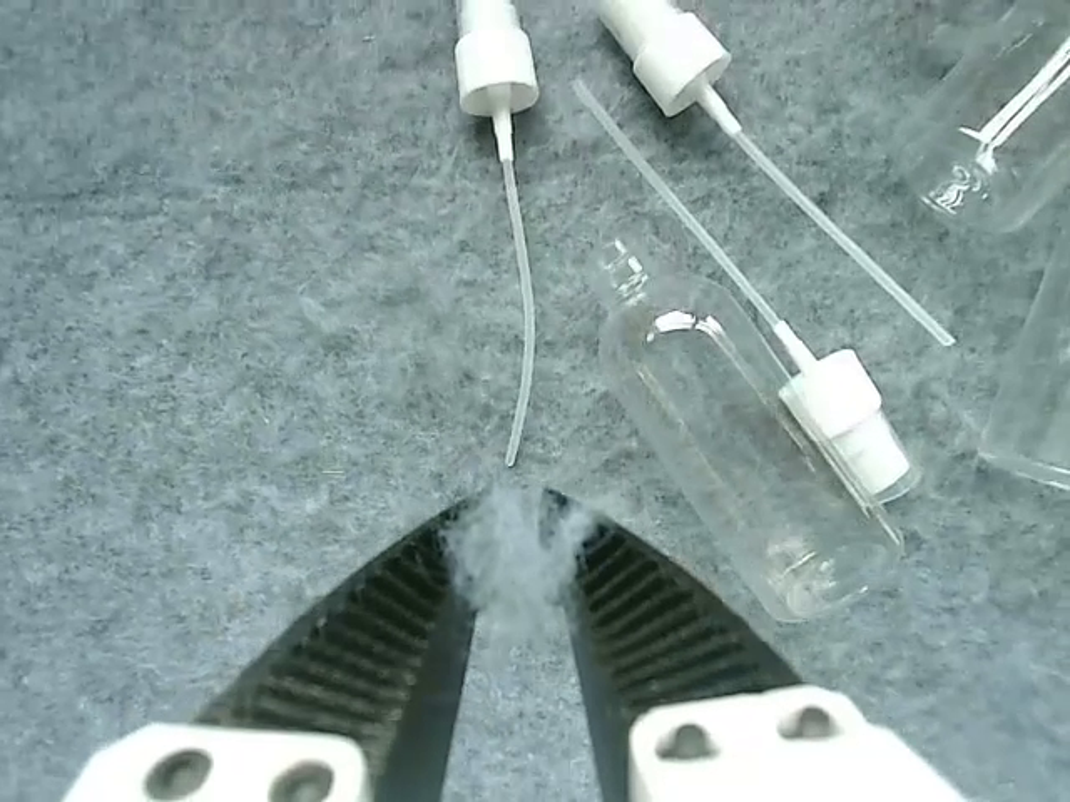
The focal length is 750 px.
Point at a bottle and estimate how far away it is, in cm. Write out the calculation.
Pixel: (692, 368)
Endpoints: (607, 248), (850, 598)
Apparent size = sqrt((850 - 607)**2 + (598 - 248)**2) = 426 px
Real size ~ 12.9 cm
Distance = focal length * real size / apparent size = 750 * 12.9 / 426 = 22.7 cm
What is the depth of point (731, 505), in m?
0.230
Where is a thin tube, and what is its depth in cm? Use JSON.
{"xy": [507, 162], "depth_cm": 23.2}
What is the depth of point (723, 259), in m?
0.230
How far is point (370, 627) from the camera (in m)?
0.102
